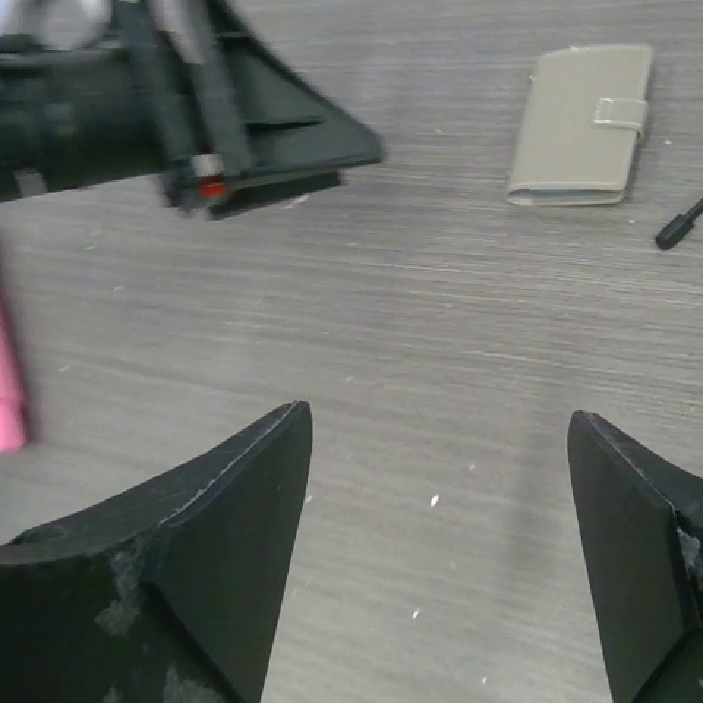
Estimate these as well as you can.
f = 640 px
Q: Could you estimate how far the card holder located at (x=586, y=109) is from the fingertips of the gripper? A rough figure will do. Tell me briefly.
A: About 300 mm.
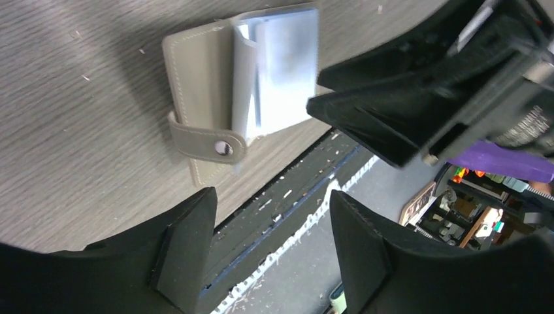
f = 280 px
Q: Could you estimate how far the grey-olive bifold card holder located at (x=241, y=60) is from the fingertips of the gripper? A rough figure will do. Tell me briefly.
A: About 89 mm.
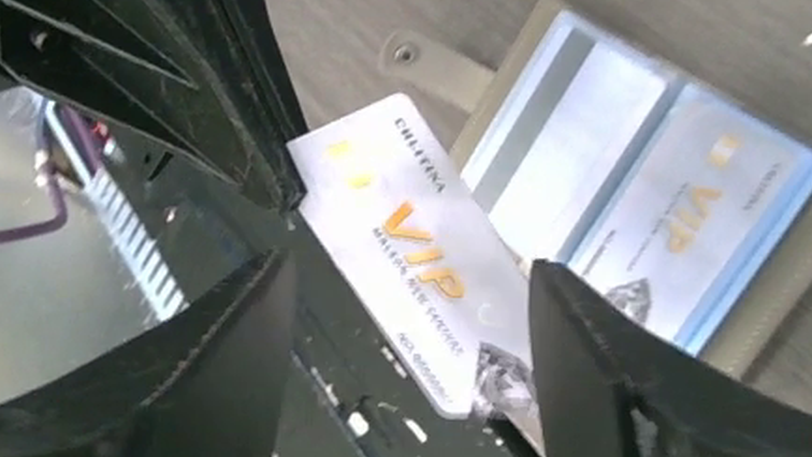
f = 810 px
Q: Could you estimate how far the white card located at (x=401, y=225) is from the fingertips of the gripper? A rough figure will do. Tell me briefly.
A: About 37 mm.
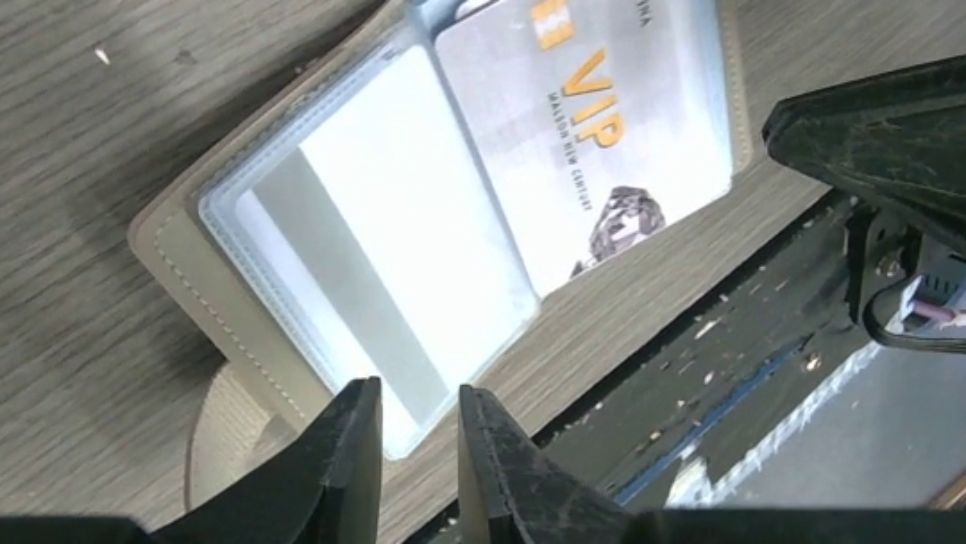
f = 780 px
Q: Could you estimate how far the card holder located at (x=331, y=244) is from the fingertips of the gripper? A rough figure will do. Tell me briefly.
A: About 41 mm.
